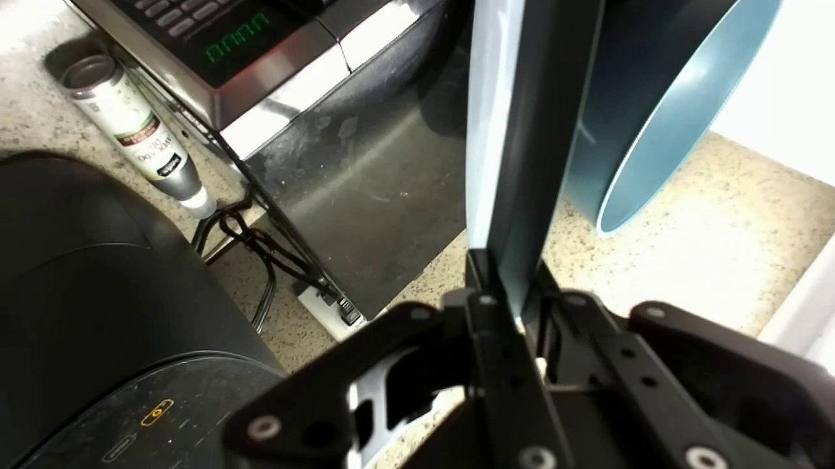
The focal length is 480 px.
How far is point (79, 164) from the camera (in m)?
0.47
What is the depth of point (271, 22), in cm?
30.1
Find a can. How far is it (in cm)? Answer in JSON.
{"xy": [96, 83], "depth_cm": 42.5}
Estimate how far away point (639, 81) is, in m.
0.38
